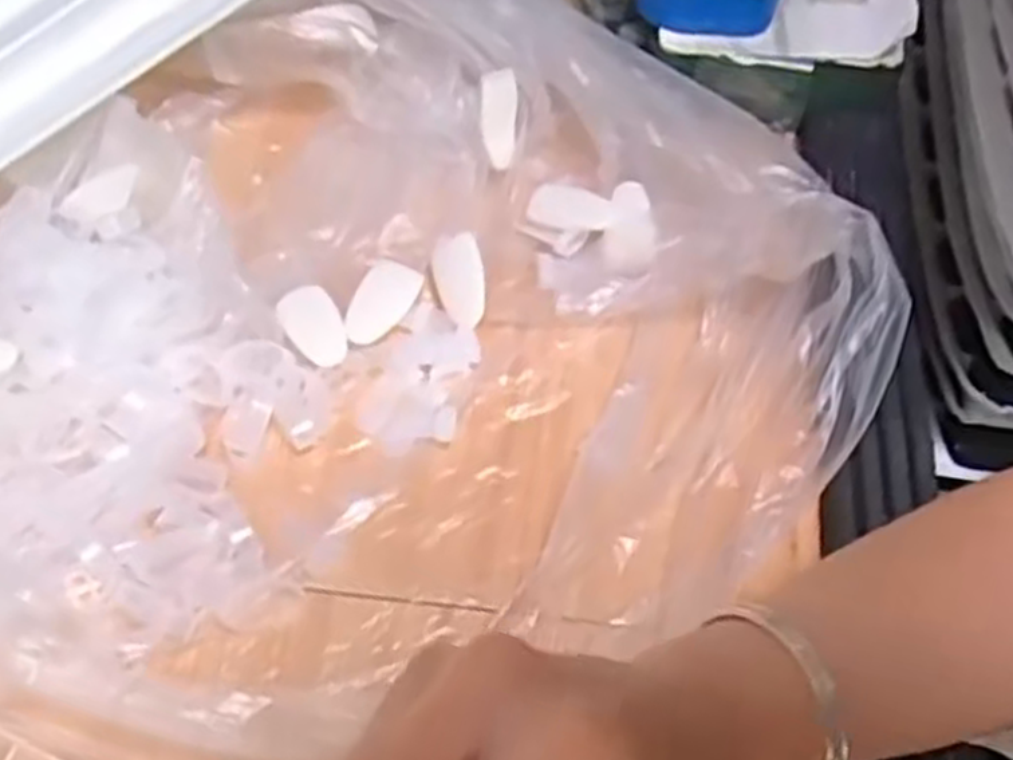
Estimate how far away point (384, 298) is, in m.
0.453
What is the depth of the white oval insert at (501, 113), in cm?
48.1
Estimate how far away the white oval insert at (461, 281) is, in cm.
46.1
